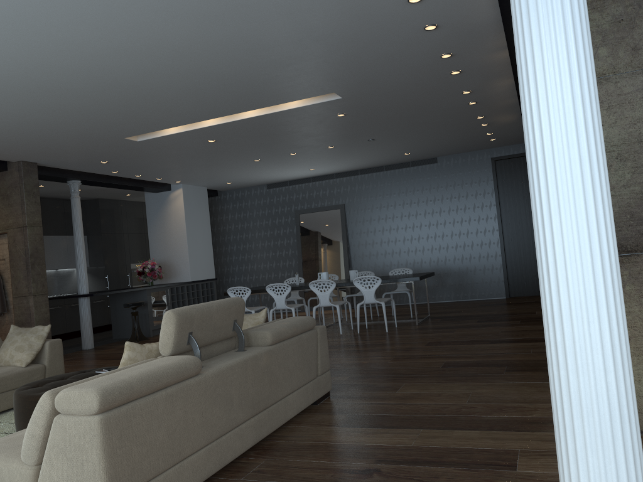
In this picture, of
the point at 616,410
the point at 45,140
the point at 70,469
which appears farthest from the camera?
the point at 45,140

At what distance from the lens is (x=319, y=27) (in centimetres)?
449

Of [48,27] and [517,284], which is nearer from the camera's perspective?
[48,27]

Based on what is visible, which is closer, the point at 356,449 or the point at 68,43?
the point at 356,449

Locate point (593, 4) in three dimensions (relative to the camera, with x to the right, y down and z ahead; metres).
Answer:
(1.54, -1.33, 3.14)

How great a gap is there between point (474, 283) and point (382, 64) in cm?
680

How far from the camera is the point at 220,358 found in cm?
348

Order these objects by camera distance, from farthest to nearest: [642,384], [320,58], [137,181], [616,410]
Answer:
[137,181]
[320,58]
[642,384]
[616,410]

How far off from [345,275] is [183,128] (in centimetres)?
574

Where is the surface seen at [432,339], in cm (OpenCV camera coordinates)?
(140, 123, 698)

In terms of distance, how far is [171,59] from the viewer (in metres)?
4.85

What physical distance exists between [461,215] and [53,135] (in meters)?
7.64

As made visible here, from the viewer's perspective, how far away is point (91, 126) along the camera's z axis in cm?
669

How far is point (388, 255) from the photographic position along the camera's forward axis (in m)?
11.9

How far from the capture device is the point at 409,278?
27.4 ft

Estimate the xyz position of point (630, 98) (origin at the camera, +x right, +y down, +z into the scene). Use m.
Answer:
(1.71, -0.79, 3.08)

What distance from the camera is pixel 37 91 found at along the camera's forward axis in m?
5.30

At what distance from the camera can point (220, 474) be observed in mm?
3110

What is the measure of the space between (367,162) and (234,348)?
8042 millimetres

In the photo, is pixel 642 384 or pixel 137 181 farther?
pixel 137 181

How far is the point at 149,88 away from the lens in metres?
5.54

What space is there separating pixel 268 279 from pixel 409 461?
10.1m

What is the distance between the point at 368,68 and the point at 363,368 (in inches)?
119
